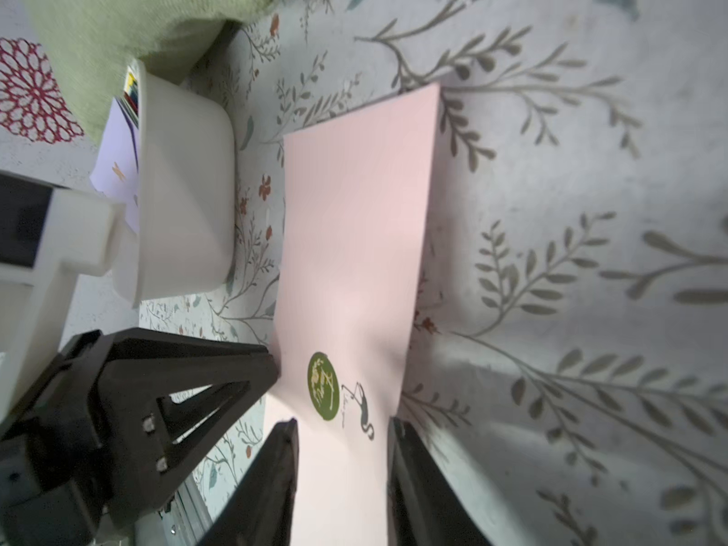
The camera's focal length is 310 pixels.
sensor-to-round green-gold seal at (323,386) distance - 0.147 metres
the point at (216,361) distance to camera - 0.146 metres
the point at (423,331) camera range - 0.110 metres
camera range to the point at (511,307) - 0.090 metres
